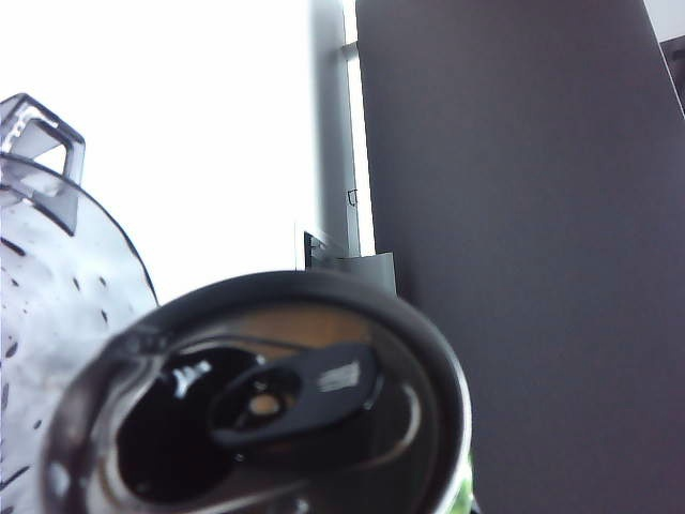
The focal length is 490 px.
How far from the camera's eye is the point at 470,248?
1.597ft

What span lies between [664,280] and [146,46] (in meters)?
0.433

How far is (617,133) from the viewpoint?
1.530ft

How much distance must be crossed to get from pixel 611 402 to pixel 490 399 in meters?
0.096

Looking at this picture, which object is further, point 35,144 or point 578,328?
point 578,328

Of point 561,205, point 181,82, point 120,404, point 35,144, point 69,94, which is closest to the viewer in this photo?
point 120,404

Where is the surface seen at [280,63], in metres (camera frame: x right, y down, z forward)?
(-0.064, -0.182, 0.462)

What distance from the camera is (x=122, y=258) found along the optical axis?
12.1 cm

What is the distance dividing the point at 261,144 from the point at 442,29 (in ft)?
1.018

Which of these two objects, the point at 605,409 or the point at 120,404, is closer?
the point at 120,404

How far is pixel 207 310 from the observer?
76 millimetres

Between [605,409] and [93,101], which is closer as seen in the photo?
[93,101]

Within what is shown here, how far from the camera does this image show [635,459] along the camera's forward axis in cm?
38.5

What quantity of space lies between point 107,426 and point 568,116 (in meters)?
0.519

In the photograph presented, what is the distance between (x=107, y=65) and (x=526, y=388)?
1.296ft

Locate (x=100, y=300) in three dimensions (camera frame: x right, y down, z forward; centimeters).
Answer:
(-6.3, 1.1, 12.5)

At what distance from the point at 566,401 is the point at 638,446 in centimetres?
6.0

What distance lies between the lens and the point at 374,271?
483mm

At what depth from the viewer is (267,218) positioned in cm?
38.3

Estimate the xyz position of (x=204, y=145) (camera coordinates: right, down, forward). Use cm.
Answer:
(-9.6, -7.4, 32.5)

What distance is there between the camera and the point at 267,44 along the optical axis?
0.443 m

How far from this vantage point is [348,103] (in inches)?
24.35

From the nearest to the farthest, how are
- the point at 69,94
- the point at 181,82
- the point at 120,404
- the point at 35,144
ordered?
the point at 120,404 < the point at 35,144 < the point at 69,94 < the point at 181,82
